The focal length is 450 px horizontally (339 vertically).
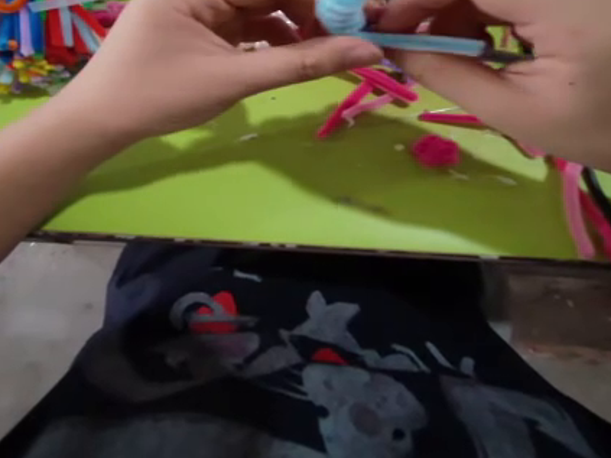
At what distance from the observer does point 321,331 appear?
330mm

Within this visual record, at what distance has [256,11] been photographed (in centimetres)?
17.1

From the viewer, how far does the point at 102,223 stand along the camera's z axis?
250mm

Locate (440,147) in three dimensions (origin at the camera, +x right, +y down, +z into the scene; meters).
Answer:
(0.075, -0.061, 0.257)

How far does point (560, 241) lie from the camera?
260 mm

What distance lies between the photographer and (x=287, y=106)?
26.5 centimetres

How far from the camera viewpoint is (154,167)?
25.4 cm

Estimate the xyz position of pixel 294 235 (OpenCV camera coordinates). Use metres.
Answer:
(-0.007, 0.003, 0.256)

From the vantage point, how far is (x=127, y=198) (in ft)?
0.824

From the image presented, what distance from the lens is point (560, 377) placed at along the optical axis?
116.7cm

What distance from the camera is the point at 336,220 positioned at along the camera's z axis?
257 millimetres

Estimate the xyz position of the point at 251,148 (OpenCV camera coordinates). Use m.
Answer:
(-0.032, -0.062, 0.259)
